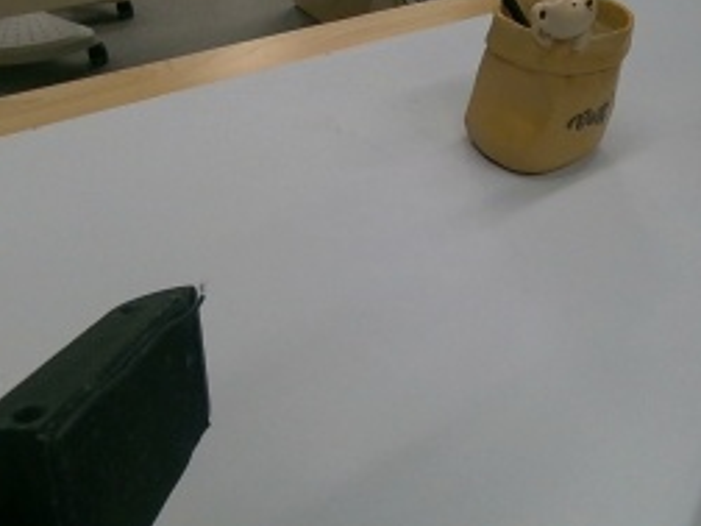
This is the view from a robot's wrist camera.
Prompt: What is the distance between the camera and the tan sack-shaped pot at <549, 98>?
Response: 306 mm

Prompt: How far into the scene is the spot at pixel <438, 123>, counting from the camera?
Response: 381 mm

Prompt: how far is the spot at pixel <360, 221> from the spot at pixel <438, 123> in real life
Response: 110 mm

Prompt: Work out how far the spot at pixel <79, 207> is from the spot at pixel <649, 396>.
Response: 282 mm

